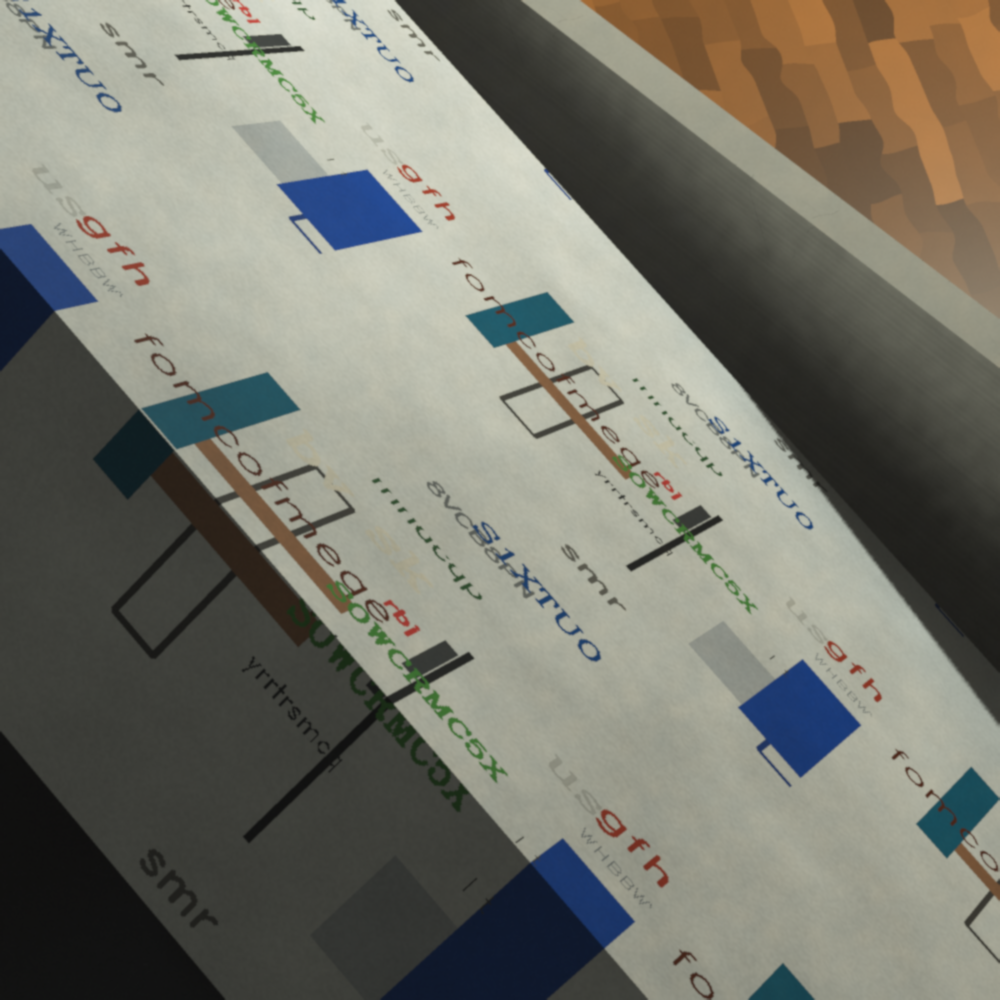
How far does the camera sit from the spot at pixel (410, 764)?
About 0.425 m from the camera.
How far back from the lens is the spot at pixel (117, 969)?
0.597 m.
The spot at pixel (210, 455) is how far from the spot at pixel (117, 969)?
Approximately 0.190 m.
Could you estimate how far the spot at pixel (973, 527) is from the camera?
About 0.632 m.
